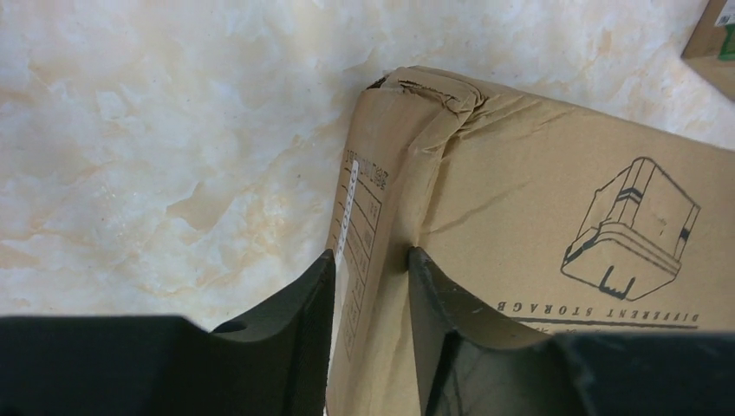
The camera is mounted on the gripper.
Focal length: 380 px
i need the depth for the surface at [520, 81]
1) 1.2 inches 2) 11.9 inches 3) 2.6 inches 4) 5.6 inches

2) 11.9 inches

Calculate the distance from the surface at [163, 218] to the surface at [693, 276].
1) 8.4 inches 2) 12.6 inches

2) 12.6 inches

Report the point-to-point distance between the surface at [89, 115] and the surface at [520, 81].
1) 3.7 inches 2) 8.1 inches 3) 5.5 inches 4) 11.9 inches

4) 11.9 inches

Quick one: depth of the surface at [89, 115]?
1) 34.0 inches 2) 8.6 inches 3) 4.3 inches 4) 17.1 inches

2) 8.6 inches

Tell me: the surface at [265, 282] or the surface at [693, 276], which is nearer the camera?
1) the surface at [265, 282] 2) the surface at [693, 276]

2) the surface at [693, 276]

